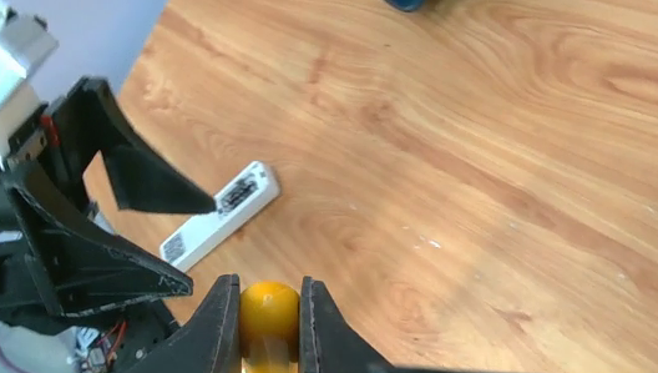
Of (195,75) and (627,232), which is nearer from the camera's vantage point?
(627,232)

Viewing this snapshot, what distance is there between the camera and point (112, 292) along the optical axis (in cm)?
31.1

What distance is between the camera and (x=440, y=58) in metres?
0.435

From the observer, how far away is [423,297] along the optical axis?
0.381 metres

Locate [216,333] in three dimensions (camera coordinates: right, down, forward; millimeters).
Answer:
(-21, 27, 96)

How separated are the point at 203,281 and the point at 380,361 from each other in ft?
1.491

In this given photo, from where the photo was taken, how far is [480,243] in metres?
0.371

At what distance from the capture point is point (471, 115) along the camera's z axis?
405mm

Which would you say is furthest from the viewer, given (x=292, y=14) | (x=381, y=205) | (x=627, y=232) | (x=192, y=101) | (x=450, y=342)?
(x=192, y=101)

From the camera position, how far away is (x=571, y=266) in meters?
0.335

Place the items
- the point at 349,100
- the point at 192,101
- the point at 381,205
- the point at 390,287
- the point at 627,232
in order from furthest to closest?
the point at 192,101 → the point at 349,100 → the point at 381,205 → the point at 390,287 → the point at 627,232

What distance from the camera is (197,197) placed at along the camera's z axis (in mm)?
383

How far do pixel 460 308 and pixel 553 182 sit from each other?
0.100 meters

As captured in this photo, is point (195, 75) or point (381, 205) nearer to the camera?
point (381, 205)

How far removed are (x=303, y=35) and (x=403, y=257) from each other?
254mm

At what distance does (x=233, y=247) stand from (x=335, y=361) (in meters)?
0.431

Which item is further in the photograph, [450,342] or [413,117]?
[413,117]

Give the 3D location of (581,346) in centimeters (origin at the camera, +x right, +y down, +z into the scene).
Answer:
(14.4, 9.2, 31.8)

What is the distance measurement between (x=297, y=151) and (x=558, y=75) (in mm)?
218

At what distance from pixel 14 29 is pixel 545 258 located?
0.330m

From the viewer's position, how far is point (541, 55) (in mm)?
389

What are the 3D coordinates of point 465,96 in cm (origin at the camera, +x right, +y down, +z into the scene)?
(9.8, -6.5, 41.2)

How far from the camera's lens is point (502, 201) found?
37.2 cm
